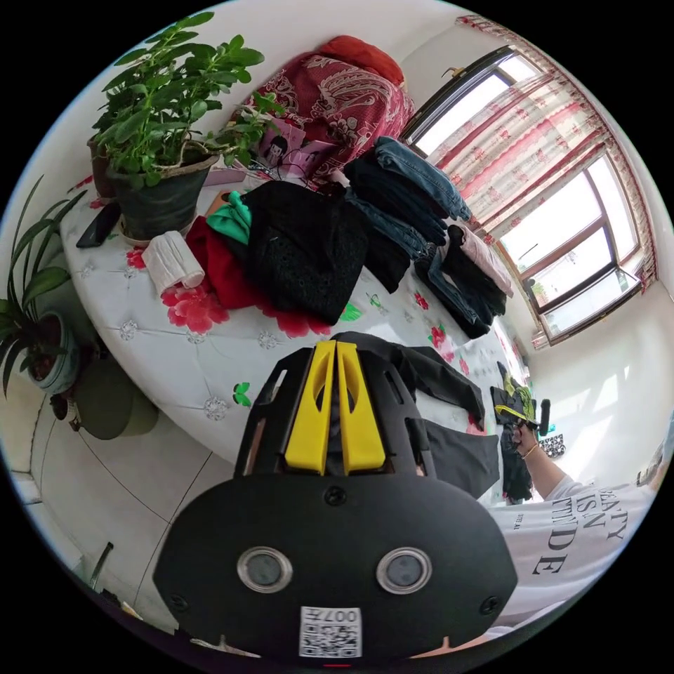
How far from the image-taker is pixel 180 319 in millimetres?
275

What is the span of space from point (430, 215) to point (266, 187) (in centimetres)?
52.6

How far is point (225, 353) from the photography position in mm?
303

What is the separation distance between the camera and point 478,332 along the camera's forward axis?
0.917 metres

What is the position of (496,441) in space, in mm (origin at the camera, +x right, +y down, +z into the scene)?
(717, 460, 674)

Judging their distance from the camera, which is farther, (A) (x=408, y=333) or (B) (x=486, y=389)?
(B) (x=486, y=389)

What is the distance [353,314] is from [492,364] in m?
1.131

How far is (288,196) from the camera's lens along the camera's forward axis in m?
0.373

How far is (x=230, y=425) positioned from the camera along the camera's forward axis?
0.858 ft

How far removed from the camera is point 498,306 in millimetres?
741

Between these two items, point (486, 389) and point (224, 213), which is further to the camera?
point (486, 389)

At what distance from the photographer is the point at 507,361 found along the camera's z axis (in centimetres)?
138.1

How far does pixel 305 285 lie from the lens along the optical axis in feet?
1.170

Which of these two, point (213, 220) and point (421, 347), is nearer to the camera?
point (213, 220)

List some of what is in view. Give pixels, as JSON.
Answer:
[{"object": "leafy green potted plant", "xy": [161, 140]}]

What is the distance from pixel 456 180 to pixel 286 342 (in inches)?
80.38

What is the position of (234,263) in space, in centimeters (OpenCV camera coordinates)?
(-21.2, -15.7, 34.3)

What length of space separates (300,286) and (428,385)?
0.452m
